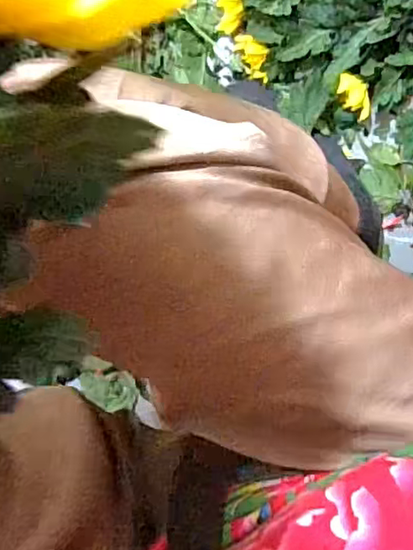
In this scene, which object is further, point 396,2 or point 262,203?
point 396,2

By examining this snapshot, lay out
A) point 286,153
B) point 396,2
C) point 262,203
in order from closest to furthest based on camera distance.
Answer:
point 262,203 < point 286,153 < point 396,2

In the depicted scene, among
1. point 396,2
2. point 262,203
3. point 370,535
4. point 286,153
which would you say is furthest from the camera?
point 396,2

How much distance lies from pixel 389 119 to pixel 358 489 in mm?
551

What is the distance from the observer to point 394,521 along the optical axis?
0.22m

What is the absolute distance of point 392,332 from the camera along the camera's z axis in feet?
0.99

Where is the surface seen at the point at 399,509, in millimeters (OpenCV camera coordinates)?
(70, 83, 219)

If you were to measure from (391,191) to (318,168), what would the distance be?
12.65 inches

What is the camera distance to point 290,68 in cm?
65.7

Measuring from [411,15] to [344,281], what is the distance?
0.47m

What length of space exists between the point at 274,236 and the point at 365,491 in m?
0.12

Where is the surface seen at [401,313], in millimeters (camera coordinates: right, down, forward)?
(104, 20, 312)

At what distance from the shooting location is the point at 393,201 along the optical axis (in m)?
0.69

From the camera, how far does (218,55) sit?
0.68 m

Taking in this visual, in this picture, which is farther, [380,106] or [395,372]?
[380,106]

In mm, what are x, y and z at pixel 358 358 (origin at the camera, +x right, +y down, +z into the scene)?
(76, 41, 297)

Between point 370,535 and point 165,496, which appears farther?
point 165,496

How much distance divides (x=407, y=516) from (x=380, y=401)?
0.09m

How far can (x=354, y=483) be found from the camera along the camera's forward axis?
232mm

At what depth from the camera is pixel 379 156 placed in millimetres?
688

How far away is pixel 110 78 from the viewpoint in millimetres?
285

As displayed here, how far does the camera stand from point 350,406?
30.6cm

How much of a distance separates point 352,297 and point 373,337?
0.02 m
